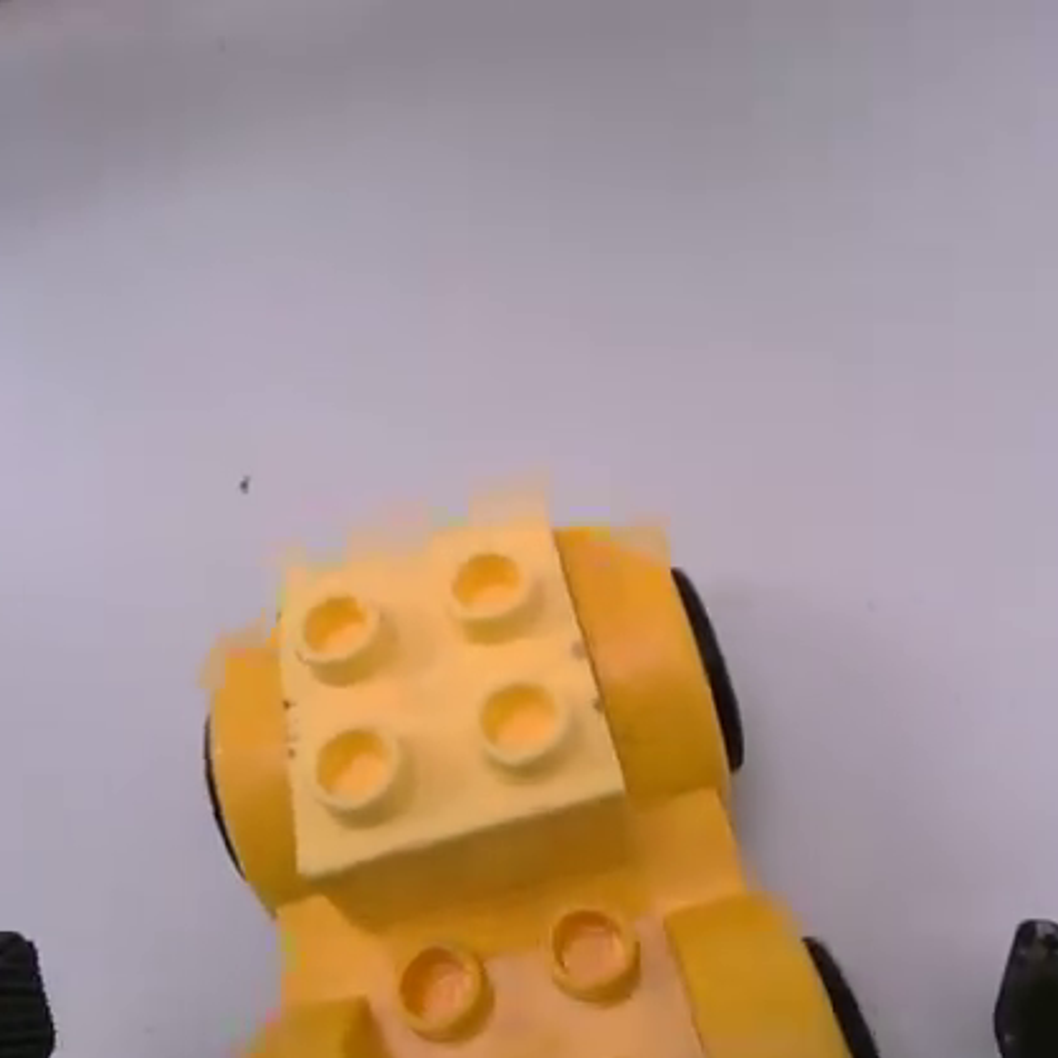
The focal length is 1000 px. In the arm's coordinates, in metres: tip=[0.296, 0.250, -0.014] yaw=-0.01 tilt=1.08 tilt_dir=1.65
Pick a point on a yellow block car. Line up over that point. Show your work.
Yellow block car: at (461, 821)
Going straight down, the gripper lands at: (522, 987)
Error right in the picture ≈ -0.003 m
Error up in the picture ≈ 0.011 m
Picture right, in the arm's axes = (cos(yaw), sin(yaw)) = (cos(-0.01), sin(-0.01)) = (1.000, -0.010)
Picture up, in the arm's axes = (-sin(yaw), cos(yaw)) = (0.010, 1.000)
Move = error right × picture right + error up × picture up = -0.003 × (1.000, -0.010) + 0.011 × (0.010, 1.000) = (-0.003, 0.011) m
New position = tip + move = (0.296, 0.250) + (-0.003, 0.011) = (0.293, 0.261) m
Distance to move = √((-0.003)² + 0.011²) = 0.011 m
Lined up before the move (within 0.02 m)? 0.011 < 0.02, so yes
